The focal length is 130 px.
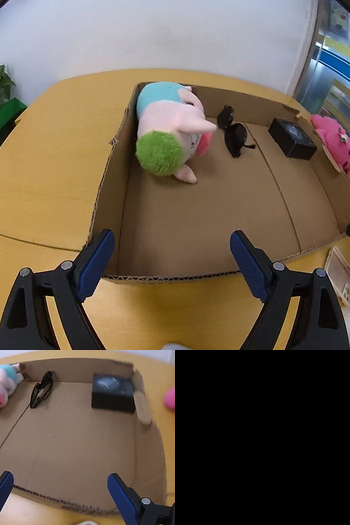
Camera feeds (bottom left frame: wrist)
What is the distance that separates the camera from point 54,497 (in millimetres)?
177

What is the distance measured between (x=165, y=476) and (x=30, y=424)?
0.266 m

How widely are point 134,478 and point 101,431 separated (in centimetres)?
10.9

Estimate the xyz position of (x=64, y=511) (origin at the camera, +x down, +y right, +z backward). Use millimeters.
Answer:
(111, -29, -168)

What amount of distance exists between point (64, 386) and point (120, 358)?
39.7cm

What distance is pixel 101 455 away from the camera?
22.4cm

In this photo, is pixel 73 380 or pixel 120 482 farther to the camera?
pixel 73 380

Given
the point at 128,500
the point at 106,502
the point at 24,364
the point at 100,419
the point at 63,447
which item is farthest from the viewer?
the point at 24,364

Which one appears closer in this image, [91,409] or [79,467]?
[79,467]

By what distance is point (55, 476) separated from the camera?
19.7 centimetres

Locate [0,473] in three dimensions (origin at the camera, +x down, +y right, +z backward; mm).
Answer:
(69, -156, -191)

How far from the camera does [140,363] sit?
1.758 feet

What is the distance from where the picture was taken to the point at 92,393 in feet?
0.845

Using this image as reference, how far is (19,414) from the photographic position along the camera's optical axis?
282mm

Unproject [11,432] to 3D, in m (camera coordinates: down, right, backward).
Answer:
(-0.012, -0.166, -0.249)

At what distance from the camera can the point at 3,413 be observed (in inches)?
11.25

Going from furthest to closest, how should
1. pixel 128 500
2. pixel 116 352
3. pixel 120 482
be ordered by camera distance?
1. pixel 116 352
2. pixel 120 482
3. pixel 128 500

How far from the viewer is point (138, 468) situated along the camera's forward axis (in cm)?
20.2

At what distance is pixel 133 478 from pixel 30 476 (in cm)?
17.2

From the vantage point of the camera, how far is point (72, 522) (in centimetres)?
16.0

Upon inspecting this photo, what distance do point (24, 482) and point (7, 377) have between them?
0.271 metres

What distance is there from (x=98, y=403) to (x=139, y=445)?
12.1 centimetres

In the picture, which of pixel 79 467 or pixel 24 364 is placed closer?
pixel 79 467
